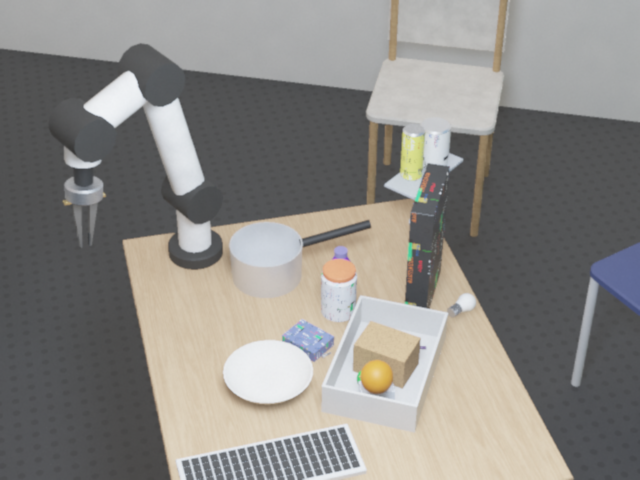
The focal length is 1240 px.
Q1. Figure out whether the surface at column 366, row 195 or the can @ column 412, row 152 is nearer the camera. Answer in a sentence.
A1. The can @ column 412, row 152 is nearer the lens.

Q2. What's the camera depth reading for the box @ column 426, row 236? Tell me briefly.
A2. Roughly 2.7m from the viewpoint.

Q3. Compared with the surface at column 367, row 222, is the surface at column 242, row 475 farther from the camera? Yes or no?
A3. no

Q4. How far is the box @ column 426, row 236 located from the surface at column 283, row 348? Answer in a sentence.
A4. They're about 0.4m apart.

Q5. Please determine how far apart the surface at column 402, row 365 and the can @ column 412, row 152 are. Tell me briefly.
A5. 0.6m

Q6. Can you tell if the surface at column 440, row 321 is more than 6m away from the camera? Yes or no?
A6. no

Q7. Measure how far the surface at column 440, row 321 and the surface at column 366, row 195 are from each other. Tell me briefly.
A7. 1.9m or so.

